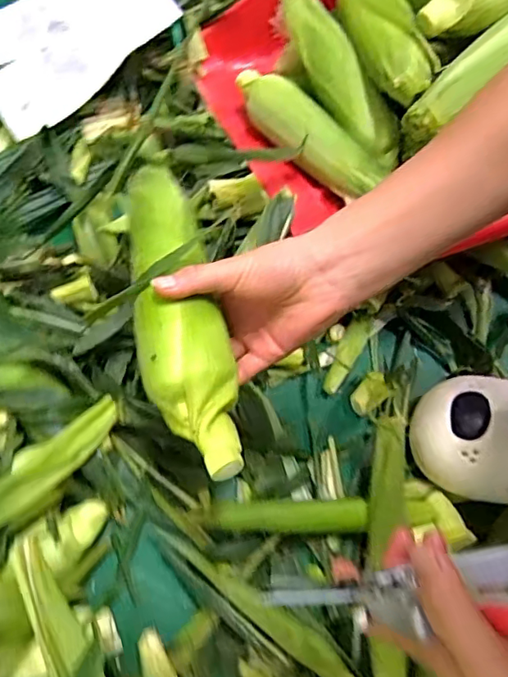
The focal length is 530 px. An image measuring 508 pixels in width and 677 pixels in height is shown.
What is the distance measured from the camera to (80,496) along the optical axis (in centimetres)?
47.2

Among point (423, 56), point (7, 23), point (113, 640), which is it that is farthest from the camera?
point (7, 23)

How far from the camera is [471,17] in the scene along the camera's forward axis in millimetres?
575

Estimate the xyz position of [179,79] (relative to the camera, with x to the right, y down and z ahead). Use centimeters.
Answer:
(-10.1, -31.6, 68.1)

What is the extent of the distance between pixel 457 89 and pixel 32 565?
1.844ft

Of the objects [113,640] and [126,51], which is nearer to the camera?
[113,640]

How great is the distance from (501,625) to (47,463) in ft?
1.109

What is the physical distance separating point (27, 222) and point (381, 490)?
1.569 ft

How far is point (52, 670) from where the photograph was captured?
13.69 inches

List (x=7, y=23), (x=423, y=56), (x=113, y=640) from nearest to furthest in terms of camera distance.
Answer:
(x=113, y=640) → (x=423, y=56) → (x=7, y=23)

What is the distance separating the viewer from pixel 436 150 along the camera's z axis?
359 mm

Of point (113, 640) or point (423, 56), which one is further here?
point (423, 56)

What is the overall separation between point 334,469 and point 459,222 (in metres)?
0.268

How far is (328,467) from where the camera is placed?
530 mm

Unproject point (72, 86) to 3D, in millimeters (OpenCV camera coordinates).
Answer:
(-239, -319, 678)

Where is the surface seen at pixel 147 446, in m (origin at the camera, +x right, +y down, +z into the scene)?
(-0.106, 0.107, 0.497)

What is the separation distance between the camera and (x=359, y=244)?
1.155 ft

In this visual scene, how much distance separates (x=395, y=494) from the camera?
0.455m

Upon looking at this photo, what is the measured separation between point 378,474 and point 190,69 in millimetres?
536

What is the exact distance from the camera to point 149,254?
37.0 centimetres

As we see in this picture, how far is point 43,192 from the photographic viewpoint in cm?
62.9

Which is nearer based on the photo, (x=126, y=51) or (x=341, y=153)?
(x=341, y=153)

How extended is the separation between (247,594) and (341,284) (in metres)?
0.272
